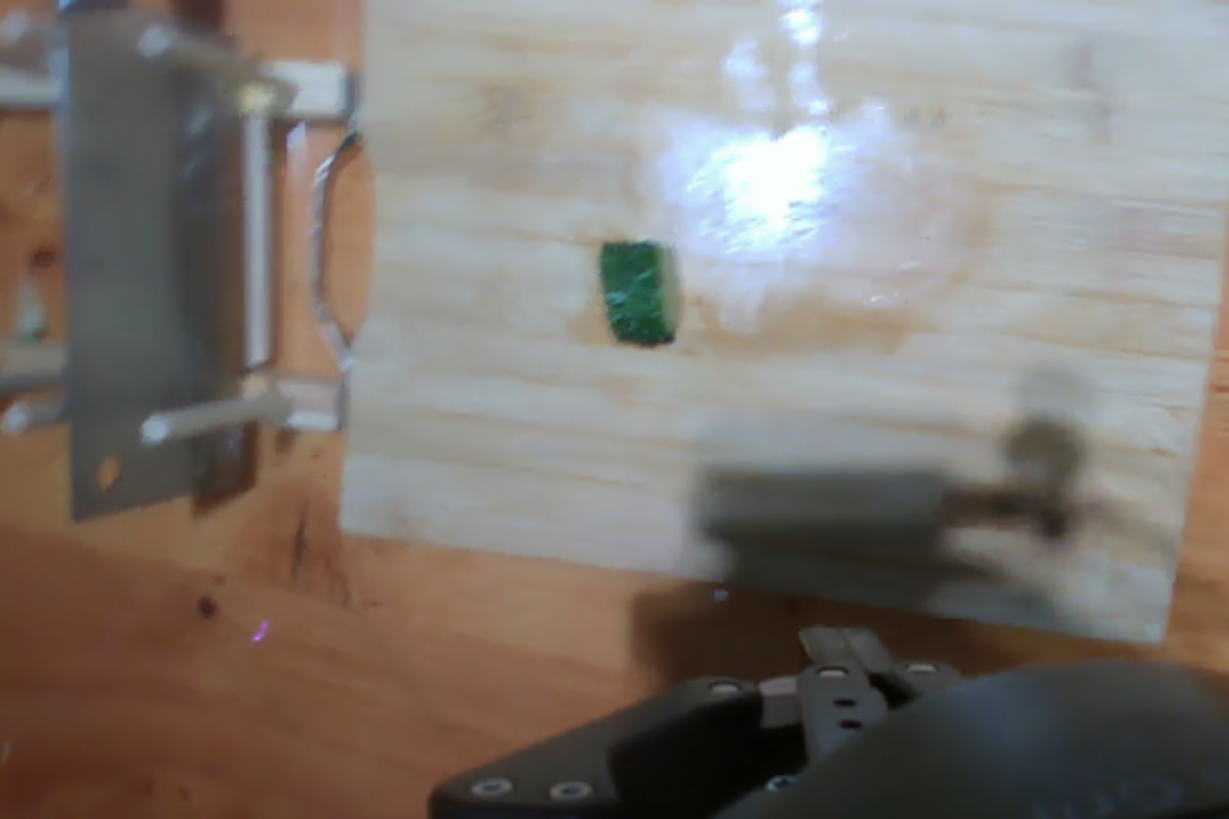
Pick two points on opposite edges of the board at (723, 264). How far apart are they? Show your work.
Physical span ~ 32.5 cm
Opposite edges: (377, 222), (1215, 326)
Span in the image = sqrt((1215 - 377)**2 + (326 - 222)**2) = 844 px
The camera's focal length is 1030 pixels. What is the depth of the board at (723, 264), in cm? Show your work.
Depth = focal length * physical span / span in the image = 1030 * 32.5 / 844 = 39.7 cm
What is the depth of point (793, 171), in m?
0.394
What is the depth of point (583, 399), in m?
0.414
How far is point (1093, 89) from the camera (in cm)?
37.8
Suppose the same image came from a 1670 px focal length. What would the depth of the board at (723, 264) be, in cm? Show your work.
Depth = focal length * physical span / span in the image = 1670 * 32.5 / 844 = 64.3 cm
